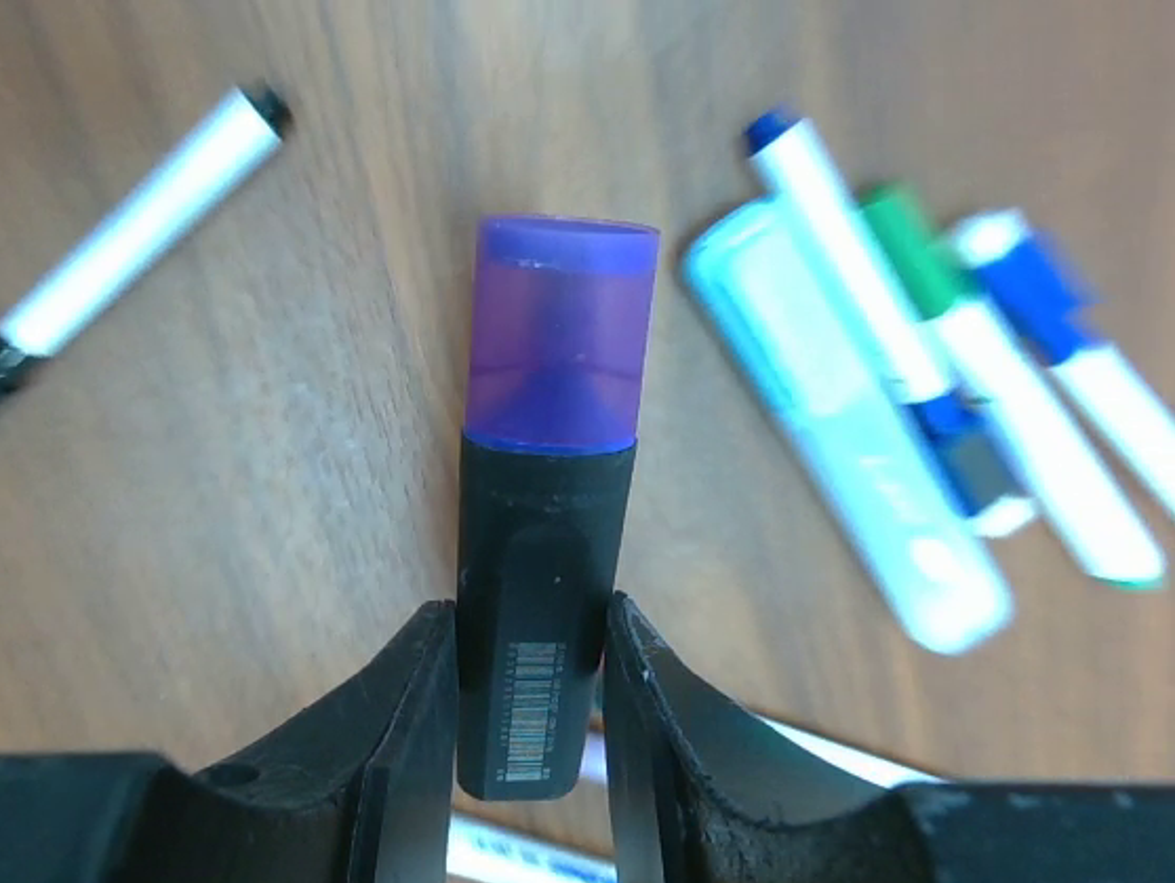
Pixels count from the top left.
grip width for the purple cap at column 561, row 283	25 millimeters
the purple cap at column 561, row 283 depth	111 millimeters
